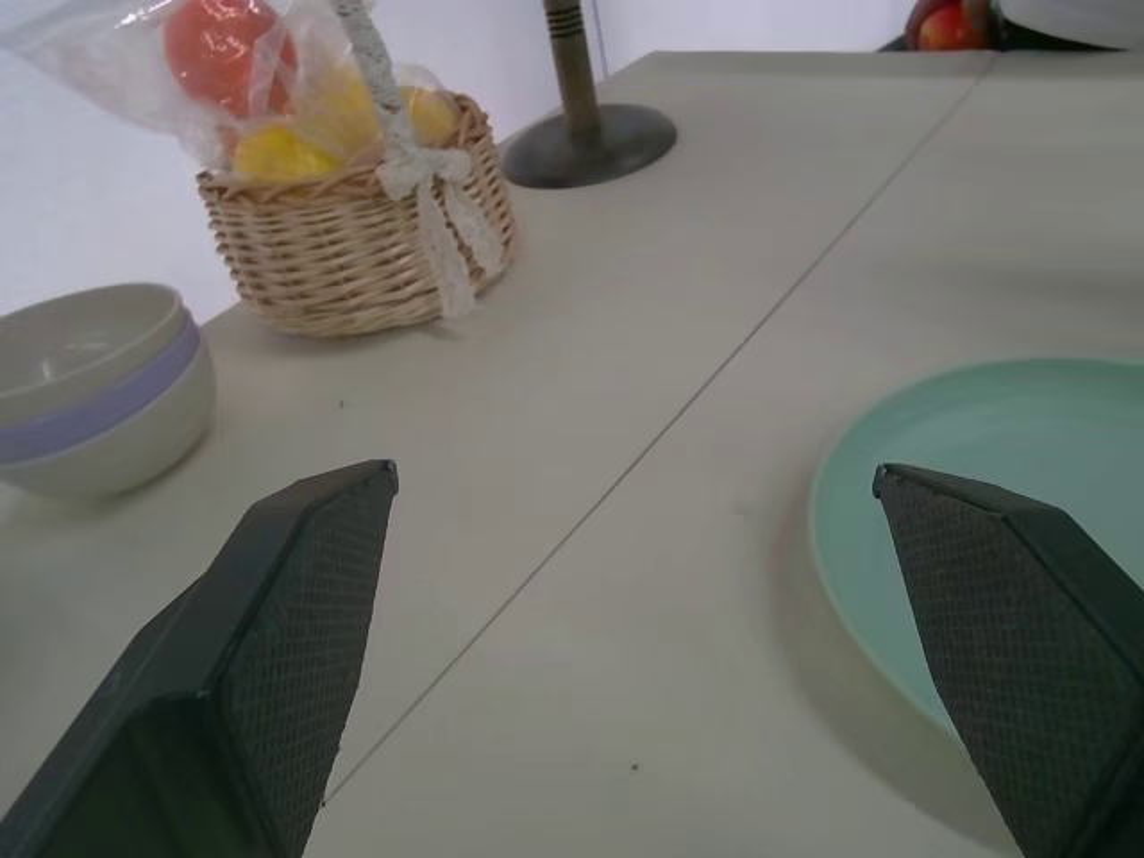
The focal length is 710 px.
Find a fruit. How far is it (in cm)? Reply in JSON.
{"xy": [211, 49], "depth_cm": 38.4}
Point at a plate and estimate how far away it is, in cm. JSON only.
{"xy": [1050, 429], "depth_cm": 28.5}
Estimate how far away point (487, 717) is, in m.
0.249
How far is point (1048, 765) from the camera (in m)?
0.068
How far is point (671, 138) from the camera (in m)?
0.625
